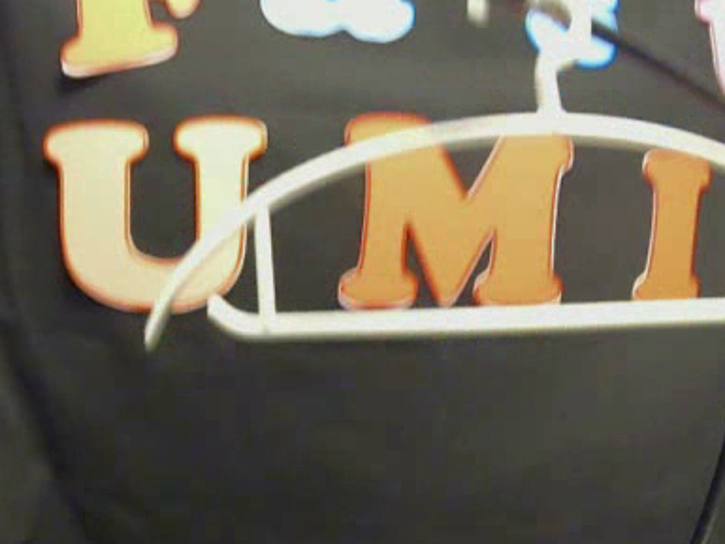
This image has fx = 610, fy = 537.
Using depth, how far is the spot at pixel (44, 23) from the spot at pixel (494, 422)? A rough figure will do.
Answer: Roughly 100 centimeters.
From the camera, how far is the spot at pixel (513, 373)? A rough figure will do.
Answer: Roughly 93 centimeters.
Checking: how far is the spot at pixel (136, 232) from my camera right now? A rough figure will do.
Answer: Roughly 81 centimeters.
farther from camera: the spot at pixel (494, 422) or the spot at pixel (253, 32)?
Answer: The spot at pixel (494, 422).
